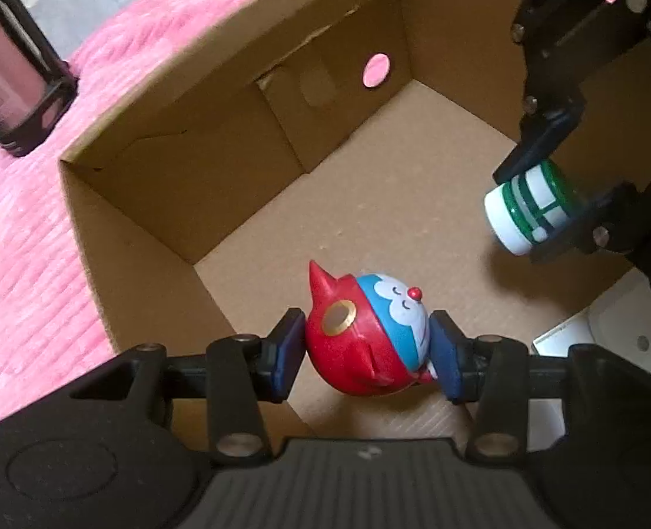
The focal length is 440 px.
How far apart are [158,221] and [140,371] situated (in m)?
0.166

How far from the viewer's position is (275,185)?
0.903ft

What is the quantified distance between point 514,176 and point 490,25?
0.275 feet

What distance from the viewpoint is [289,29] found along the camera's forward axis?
0.196m

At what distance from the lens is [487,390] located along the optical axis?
3.15 inches

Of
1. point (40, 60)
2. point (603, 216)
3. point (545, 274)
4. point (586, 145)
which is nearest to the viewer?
point (603, 216)

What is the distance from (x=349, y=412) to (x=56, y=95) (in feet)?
1.531

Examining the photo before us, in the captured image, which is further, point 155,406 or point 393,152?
point 393,152

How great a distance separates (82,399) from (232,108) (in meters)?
0.173

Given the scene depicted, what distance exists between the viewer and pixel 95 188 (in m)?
0.195

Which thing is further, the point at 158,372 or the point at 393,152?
the point at 393,152

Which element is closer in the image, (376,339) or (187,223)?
(376,339)

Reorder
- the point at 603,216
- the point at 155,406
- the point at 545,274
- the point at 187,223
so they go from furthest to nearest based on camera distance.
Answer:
the point at 187,223
the point at 545,274
the point at 603,216
the point at 155,406

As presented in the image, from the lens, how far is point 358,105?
27.0 cm

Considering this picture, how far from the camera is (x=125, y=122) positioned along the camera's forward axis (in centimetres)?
18.1

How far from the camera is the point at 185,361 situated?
10.0cm

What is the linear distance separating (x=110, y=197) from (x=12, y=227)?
10.90 inches

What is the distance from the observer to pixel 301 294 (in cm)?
25.4

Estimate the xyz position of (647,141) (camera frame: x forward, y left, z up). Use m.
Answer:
(0.149, -0.141, 0.050)

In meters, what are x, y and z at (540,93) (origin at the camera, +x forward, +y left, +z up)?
(0.141, -0.080, 0.062)

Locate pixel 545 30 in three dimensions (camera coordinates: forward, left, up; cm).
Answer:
(12.7, -7.8, 8.3)

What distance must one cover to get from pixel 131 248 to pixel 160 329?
0.054 metres

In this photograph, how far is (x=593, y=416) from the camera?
0.200 feet
